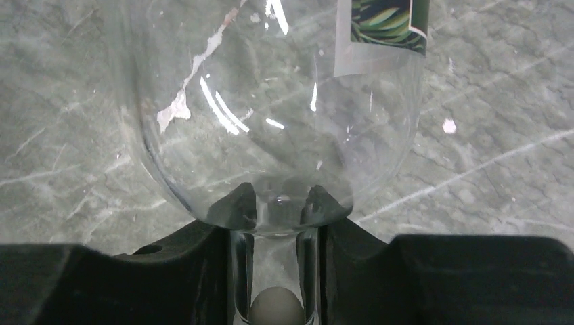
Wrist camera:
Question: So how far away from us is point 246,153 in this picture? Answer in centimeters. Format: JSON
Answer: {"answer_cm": 15.0}

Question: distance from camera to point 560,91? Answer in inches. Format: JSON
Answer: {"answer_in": 5.7}

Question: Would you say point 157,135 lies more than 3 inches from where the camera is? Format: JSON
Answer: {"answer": true}

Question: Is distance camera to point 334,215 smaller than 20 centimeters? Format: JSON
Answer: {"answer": true}

